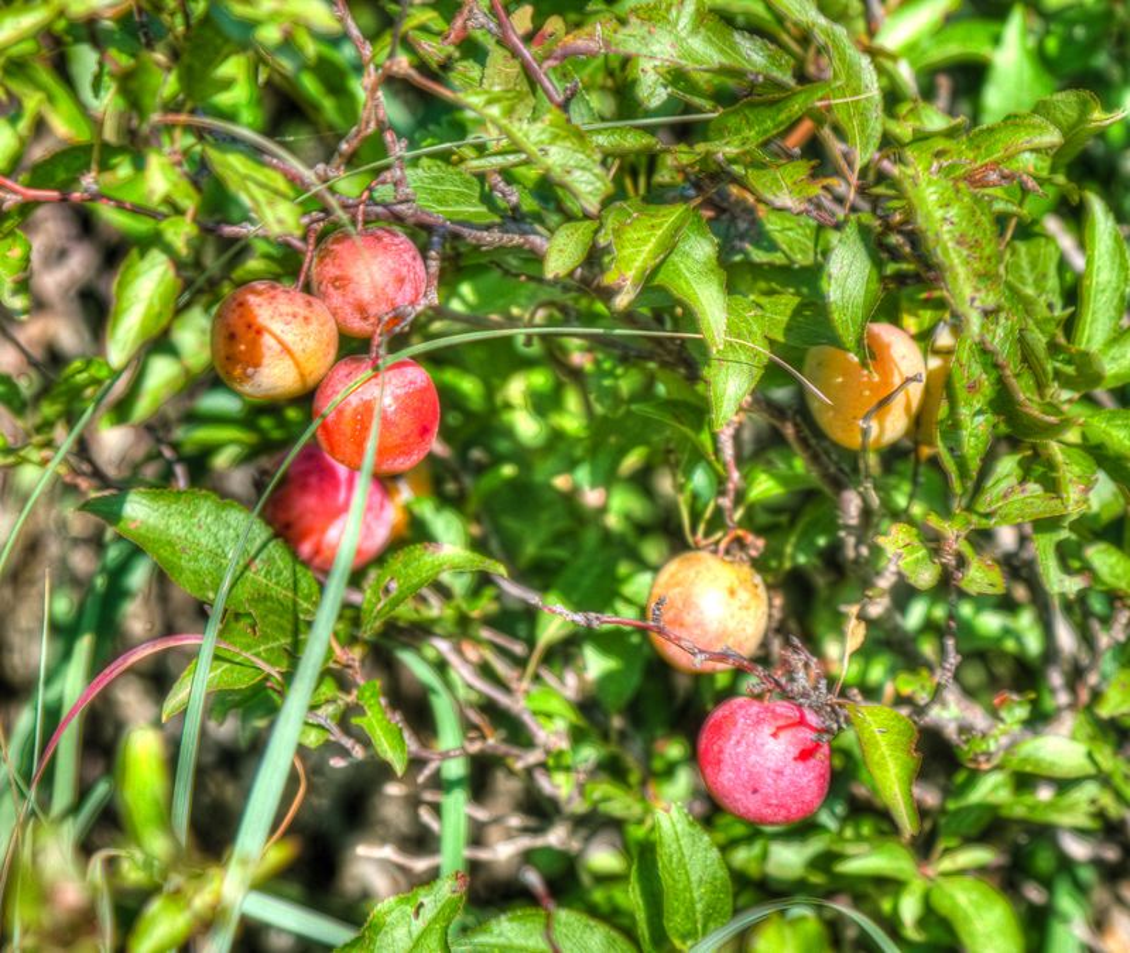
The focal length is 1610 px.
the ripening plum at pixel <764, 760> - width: 2.3 cm.
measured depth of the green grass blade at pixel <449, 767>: 34.0 cm.
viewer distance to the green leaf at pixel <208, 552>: 29.8 cm.
